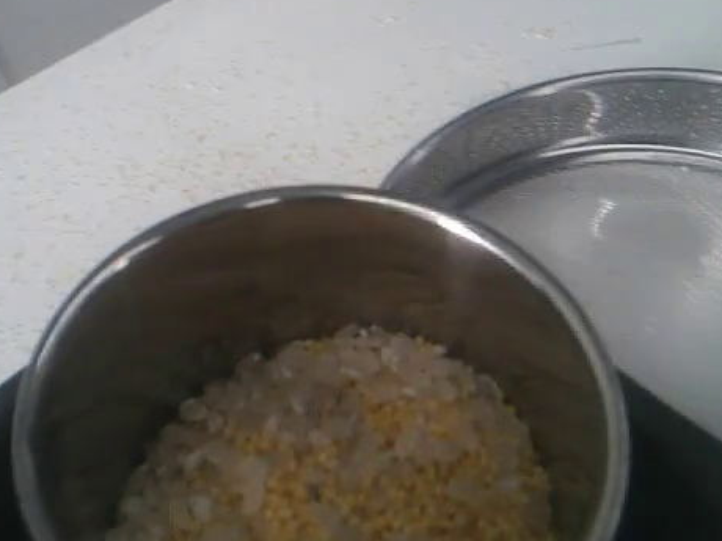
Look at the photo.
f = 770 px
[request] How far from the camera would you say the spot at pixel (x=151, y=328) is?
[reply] approx. 10.3 centimetres
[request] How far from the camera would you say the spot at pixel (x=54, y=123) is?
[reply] approx. 44.0 centimetres
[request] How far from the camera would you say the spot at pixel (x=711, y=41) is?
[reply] approx. 43.2 centimetres
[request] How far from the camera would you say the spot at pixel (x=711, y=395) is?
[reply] approx. 28.6 centimetres
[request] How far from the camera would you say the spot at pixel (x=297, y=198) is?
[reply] approx. 10.3 centimetres
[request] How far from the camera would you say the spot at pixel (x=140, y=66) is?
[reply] approx. 46.7 centimetres
